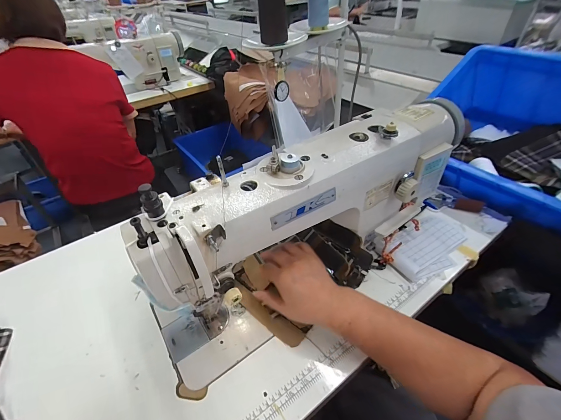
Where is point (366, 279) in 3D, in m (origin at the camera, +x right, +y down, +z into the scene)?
(0.150, 0.120, 0.479)

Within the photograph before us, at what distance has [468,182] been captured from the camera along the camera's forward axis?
24.08 inches

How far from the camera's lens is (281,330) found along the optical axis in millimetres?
427

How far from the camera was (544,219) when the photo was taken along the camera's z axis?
0.54m

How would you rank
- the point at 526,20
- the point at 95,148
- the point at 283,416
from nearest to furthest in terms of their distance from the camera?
the point at 283,416 < the point at 95,148 < the point at 526,20

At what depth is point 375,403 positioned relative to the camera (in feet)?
1.62

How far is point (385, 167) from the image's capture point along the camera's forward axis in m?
0.43

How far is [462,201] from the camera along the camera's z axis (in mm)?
613

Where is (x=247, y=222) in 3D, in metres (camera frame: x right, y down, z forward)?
(-0.038, 0.015, 0.321)

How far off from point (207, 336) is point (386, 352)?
26.0cm

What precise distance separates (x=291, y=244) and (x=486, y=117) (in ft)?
2.50

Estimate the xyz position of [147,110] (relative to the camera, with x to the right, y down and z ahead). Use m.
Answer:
(-0.664, -0.500, 1.374)

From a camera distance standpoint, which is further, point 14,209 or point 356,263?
point 14,209

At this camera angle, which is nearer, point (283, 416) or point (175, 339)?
point (283, 416)

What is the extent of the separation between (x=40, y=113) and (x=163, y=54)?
2.145 ft

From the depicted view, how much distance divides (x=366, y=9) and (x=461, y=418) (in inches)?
89.02

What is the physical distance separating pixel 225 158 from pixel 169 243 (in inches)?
55.08

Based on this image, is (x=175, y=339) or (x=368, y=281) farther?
(x=368, y=281)

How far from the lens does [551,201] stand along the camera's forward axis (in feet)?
1.60

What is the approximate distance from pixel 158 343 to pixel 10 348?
0.752 ft

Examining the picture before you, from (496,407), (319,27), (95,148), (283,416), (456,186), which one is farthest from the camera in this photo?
(95,148)

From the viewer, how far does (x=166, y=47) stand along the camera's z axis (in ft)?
4.29

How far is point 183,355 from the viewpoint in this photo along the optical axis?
1.337 ft
